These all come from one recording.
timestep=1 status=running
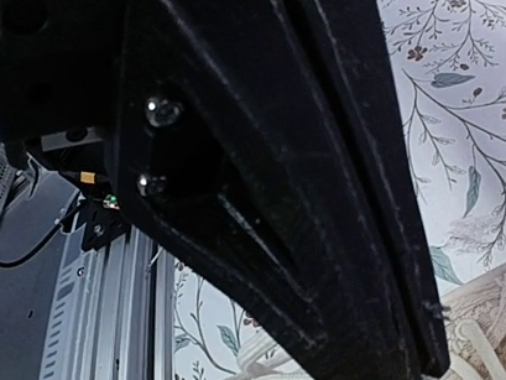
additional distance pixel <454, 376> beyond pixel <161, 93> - 48 mm
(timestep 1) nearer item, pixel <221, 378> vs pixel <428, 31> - pixel <221, 378>
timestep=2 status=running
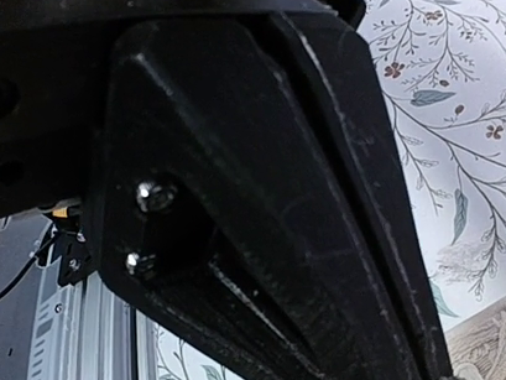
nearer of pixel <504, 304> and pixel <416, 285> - pixel <416, 285>
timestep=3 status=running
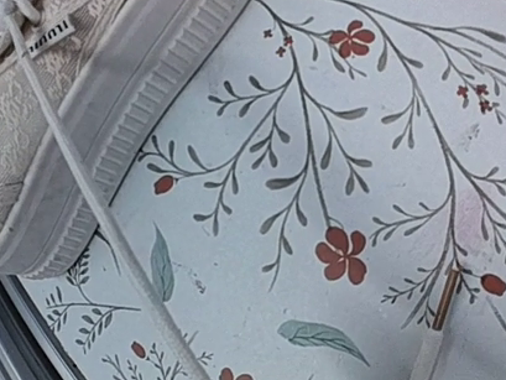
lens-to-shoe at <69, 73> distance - 141 mm
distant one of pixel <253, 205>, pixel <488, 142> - pixel <253, 205>
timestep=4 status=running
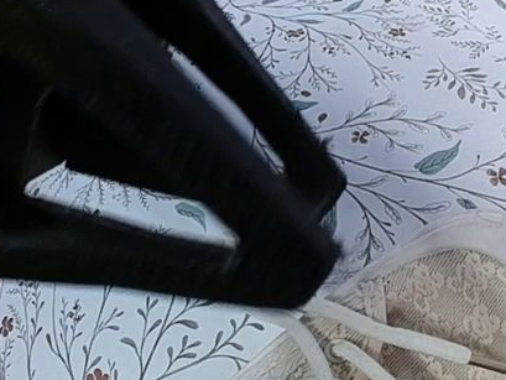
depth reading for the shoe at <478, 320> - 122 mm
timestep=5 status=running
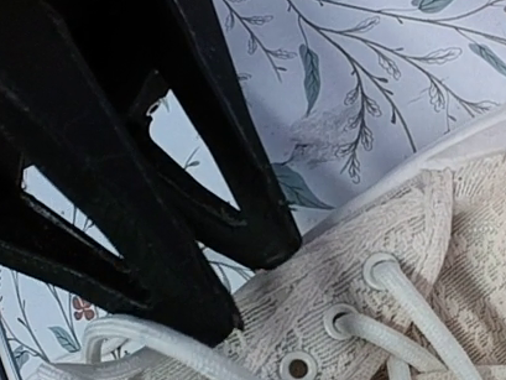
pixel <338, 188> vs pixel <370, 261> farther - pixel <338, 188>
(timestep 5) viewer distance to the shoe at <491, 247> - 99 mm
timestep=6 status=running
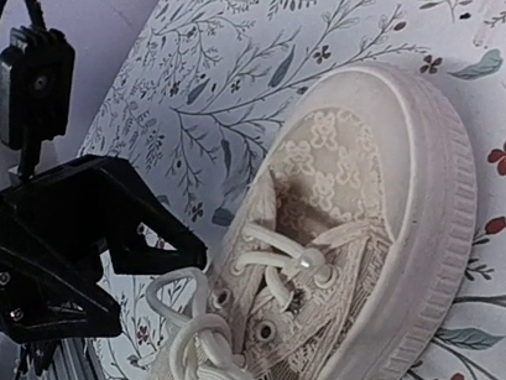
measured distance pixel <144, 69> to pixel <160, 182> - 212 mm
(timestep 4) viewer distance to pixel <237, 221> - 62 mm
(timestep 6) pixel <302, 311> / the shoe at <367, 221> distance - 38 mm
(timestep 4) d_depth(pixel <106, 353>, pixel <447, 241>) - 68 mm
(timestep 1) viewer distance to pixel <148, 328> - 299 mm
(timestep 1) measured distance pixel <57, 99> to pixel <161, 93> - 28 mm
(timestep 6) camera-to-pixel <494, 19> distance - 174 mm
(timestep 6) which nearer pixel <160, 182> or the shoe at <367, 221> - the shoe at <367, 221>
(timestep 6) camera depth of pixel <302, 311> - 144 mm
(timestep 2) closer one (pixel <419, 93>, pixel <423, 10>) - pixel <419, 93>
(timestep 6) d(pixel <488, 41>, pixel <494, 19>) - 14 mm
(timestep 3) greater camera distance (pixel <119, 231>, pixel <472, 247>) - pixel <119, 231>
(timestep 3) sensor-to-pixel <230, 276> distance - 148 mm
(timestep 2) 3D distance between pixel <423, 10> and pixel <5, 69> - 377 mm
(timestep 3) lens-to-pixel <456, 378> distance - 107 mm
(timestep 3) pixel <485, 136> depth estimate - 114 mm
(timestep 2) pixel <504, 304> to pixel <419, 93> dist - 190 mm
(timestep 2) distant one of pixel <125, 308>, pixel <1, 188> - pixel <125, 308>
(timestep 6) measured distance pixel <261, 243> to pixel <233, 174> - 125 mm
